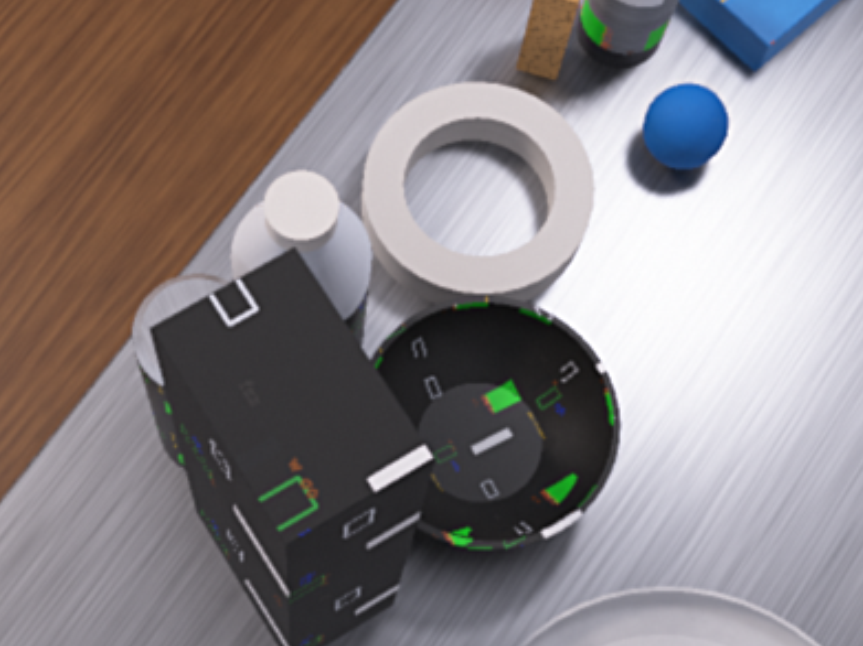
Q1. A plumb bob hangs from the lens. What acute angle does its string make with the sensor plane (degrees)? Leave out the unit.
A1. 68

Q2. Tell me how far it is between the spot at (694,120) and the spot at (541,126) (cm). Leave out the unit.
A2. 7.5

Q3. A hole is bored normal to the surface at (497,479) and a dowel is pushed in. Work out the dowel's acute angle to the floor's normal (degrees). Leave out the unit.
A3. 0

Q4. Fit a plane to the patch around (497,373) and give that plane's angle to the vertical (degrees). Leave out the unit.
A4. 55

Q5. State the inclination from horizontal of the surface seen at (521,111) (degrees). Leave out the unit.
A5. 0

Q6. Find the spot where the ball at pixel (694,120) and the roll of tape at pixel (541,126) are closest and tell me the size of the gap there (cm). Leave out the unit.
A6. 3.2

